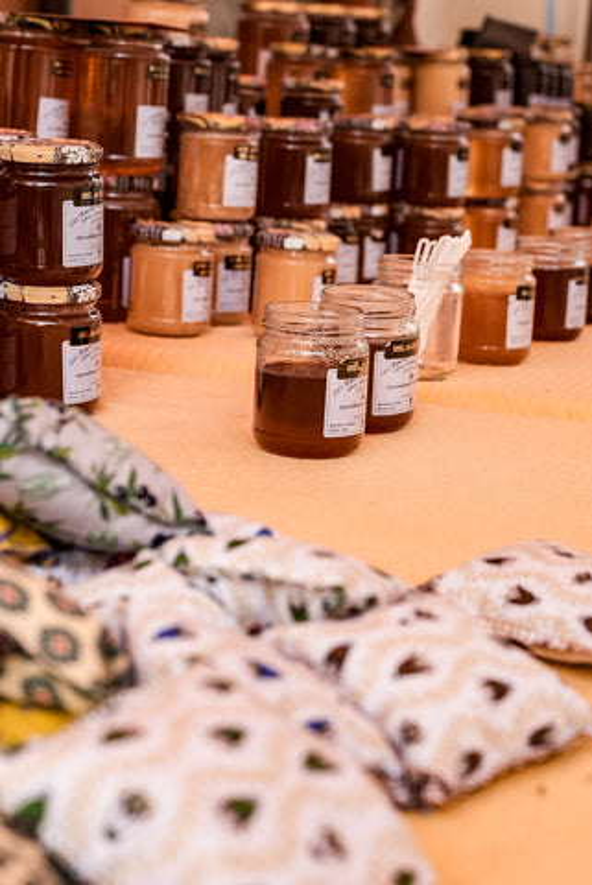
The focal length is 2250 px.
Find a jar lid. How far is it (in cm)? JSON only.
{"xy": [297, 240], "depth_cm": 204.2}
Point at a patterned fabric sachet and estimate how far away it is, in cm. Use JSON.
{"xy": [275, 576], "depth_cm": 124.5}
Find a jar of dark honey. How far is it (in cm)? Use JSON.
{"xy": [310, 380], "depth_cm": 164.3}
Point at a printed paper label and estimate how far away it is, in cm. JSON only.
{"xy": [345, 401], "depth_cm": 165.3}
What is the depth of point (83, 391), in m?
1.709
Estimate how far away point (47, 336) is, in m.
1.681
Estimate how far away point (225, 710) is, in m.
1.107
